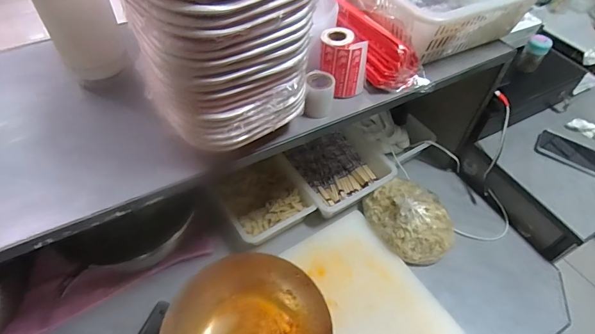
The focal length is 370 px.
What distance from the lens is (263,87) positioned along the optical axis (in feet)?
1.35

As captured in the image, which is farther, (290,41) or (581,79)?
(581,79)

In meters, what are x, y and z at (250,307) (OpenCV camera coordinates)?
(-0.069, 0.207, 0.548)

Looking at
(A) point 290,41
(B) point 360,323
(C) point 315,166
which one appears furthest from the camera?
(C) point 315,166

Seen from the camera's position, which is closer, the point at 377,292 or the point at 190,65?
the point at 190,65

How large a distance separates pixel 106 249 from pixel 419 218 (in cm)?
60.5

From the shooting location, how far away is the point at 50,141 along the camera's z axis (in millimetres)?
539

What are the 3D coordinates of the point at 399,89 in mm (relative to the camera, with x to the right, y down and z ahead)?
(158, -121, 579)

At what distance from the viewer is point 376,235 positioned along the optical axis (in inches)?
30.57

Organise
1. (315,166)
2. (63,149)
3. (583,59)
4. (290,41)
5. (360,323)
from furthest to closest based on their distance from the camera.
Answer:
(583,59) → (315,166) → (360,323) → (63,149) → (290,41)

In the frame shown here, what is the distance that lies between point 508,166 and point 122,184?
29.70 inches

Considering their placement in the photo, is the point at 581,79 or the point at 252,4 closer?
the point at 252,4

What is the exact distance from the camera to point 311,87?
1.669 feet

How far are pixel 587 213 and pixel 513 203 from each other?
0.13 metres

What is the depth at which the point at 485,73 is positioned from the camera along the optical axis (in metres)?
0.84

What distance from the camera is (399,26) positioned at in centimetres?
58.6

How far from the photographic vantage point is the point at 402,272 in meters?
0.73

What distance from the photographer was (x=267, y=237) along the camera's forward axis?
0.75 meters

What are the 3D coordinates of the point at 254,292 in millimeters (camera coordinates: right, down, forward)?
(-64, 188, 554)

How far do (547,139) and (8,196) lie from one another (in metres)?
1.02

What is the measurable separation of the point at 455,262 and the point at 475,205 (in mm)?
170

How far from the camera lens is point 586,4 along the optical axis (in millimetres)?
1420

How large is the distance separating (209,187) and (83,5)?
37.4 centimetres
